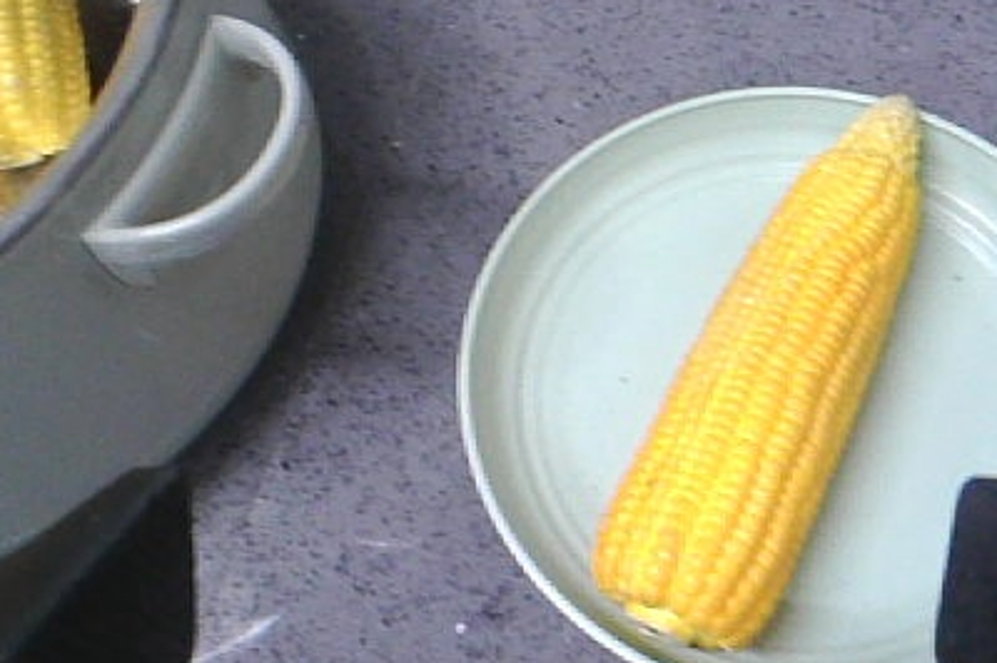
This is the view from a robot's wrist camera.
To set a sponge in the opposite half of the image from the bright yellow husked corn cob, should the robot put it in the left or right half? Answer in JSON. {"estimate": "left"}
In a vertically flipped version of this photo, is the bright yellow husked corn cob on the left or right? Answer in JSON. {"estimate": "right"}
